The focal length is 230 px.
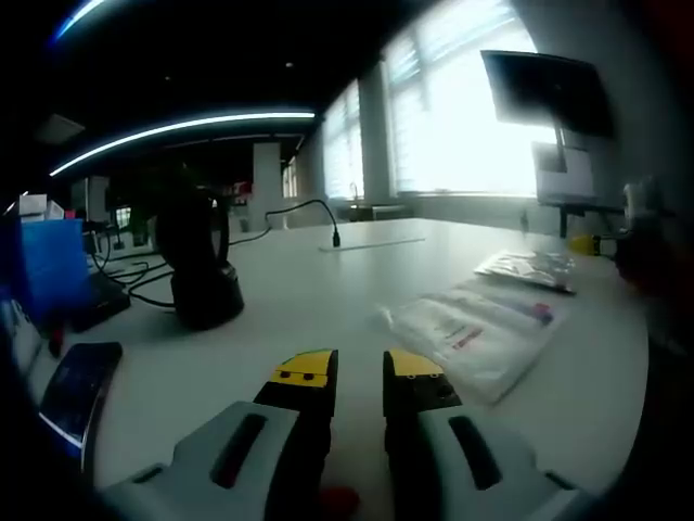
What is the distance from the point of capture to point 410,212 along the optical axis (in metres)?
2.042

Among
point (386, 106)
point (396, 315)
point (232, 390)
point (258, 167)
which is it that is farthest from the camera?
point (258, 167)

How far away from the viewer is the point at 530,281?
0.239 m

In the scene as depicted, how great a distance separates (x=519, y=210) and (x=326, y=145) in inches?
136.20

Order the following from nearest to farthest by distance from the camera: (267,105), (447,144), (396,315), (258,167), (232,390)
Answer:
1. (232,390)
2. (396,315)
3. (447,144)
4. (267,105)
5. (258,167)

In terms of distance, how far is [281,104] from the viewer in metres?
3.029

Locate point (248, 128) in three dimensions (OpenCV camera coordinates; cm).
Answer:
(-186.7, -220.5, 337.7)

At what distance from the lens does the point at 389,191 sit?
7.506 feet

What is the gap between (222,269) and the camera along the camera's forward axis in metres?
0.210

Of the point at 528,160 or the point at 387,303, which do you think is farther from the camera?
the point at 528,160

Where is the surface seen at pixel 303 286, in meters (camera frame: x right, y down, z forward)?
(-0.073, 0.049, 0.325)

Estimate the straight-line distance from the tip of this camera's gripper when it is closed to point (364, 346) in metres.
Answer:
0.052

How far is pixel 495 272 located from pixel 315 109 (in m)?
4.049

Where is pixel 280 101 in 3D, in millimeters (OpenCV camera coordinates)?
(-1141, -2353, 2907)

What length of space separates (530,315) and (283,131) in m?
4.691

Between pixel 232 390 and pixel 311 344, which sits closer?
pixel 232 390

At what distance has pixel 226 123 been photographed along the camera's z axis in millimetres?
2917

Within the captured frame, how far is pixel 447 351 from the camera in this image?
5.92 inches

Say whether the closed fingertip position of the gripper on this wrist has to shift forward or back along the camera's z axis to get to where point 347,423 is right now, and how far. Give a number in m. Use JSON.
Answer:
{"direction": "back", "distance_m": 0.029}

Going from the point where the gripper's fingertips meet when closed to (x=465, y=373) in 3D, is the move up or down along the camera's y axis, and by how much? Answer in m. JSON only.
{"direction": "down", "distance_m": 0.029}

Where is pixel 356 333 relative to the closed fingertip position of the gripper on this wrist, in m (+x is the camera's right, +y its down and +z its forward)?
(0.005, 0.020, 0.065)

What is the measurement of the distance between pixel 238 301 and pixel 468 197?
1589 millimetres

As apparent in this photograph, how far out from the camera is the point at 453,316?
20.2cm

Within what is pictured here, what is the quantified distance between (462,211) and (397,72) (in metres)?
1.643

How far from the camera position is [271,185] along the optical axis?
15.452ft

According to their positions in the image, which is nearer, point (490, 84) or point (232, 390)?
point (232, 390)

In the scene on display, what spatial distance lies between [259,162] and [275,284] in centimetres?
494.6
